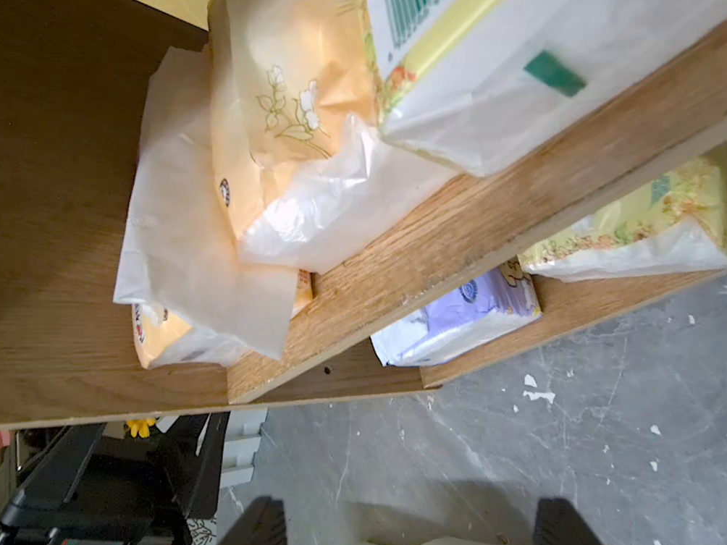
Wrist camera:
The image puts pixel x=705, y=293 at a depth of 24.8 cm.
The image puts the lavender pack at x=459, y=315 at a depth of 27.1 cm.
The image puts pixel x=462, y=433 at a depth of 36.8 cm.
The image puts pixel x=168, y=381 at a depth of 24.6 cm.
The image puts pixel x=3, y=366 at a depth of 20.9 cm.
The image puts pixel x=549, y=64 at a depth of 9.4 cm.
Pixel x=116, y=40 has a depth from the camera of 30.3 cm.
